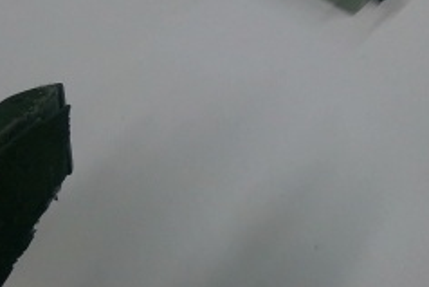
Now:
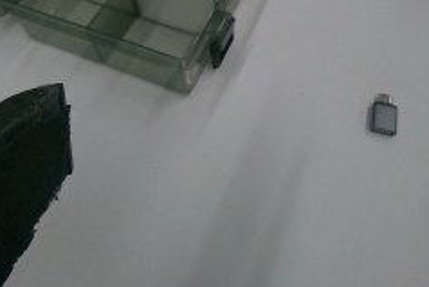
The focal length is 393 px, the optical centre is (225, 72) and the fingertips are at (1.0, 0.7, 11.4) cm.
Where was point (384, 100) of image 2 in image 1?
out of view
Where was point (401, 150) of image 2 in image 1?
out of view
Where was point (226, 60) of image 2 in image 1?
out of view
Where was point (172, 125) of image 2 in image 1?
[333, 34]
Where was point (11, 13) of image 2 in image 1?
out of view
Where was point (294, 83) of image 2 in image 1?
out of view
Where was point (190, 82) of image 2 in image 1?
[362, 2]
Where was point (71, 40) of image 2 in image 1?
out of view
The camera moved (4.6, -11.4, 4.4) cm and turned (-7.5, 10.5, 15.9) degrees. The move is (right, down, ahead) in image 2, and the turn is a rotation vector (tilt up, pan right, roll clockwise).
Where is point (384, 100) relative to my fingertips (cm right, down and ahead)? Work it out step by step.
In image 1: out of view, so can't triangulate
Estimated depth: about 24.6 cm
Right of the camera = (x - centre x) * depth / focal length = (384 - 225) * 24.6 / 393 = 10.0 cm
Down from the camera = (y - centre y) * depth / focal length = (100 - 72) * 24.6 / 393 = 1.8 cm
From the fingertips = (right, down, depth) - fingertips = (10.0, 1.8, 24.6) - (1.0, 0.7, 11.4) = (9.0, 1.1, 13.2) cm
Between the fingers? no
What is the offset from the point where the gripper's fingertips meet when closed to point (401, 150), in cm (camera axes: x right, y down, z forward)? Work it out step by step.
In image 1: out of view, so can't triangulate
Estimated depth: about 23.3 cm
Right of the camera = (x - centre x) * depth / focal length = (401 - 225) * 23.3 / 393 = 10.4 cm
Down from the camera = (y - centre y) * depth / focal length = (150 - 72) * 23.3 / 393 = 4.6 cm
From the fingertips = (right, down, depth) - fingertips = (10.4, 4.6, 23.3) - (1.0, 0.7, 11.4) = (9.4, 3.9, 11.9) cm
Between the fingers? no
